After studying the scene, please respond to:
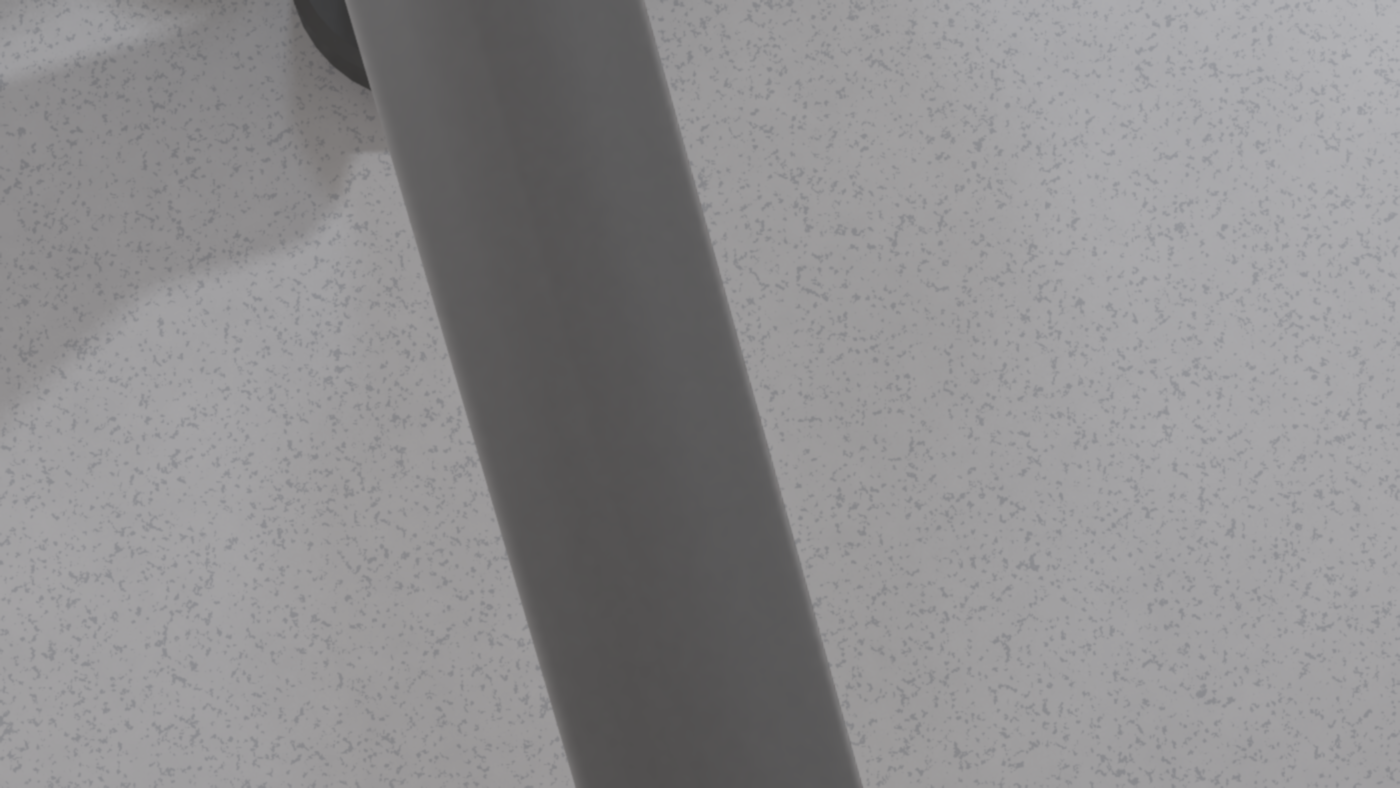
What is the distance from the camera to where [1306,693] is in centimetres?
130.8

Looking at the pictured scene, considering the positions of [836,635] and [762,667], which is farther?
[836,635]

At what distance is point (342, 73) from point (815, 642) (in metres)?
0.57

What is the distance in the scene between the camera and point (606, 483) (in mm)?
766

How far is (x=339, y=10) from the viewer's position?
1305 mm

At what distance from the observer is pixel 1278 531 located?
1.32 meters

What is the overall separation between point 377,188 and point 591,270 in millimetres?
580

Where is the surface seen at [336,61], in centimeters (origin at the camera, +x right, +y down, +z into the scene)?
(-10.9, -10.0, 132.1)

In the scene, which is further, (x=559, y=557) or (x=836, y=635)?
(x=836, y=635)

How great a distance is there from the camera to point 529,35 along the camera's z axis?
0.75m

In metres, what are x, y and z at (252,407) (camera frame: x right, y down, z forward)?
(-0.135, 0.004, 1.322)

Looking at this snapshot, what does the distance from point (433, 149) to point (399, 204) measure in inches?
22.58

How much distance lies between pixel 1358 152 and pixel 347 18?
309mm

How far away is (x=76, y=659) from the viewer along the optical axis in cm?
130.9

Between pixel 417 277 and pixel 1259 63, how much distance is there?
0.26 m

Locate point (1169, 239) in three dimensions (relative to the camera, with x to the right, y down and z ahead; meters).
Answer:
(0.142, -0.047, 1.330)

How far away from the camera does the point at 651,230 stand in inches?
30.06

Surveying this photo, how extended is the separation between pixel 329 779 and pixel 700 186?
211 millimetres

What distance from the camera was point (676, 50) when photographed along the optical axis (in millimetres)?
1340

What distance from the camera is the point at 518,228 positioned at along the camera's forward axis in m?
0.76

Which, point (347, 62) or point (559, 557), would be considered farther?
point (347, 62)
